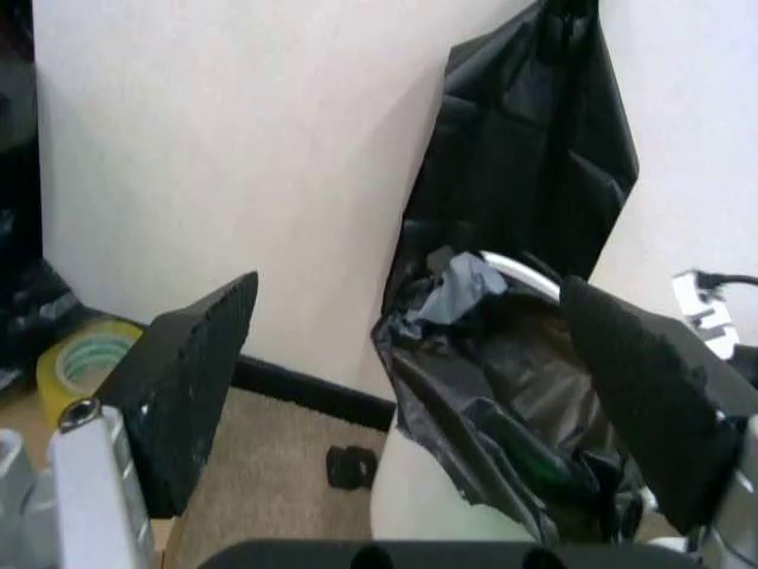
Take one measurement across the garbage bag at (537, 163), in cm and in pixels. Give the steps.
Actual span ≈ 25.3 cm
Edge pixels: (433, 133), (630, 190)
Apparent span = √((630 - 433)² + (190 - 133)²) = 205 px
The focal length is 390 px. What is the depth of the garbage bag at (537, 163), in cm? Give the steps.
Distance = focal length · actual span / apparent span = 390 · 25.3 / 205 = 48.1 cm
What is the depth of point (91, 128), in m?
0.49
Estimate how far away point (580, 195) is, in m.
0.50
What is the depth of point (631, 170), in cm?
47.0
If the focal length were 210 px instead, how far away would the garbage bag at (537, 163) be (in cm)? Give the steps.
Distance = focal length · actual span / apparent span = 210 · 25.3 / 205 = 25.9 cm
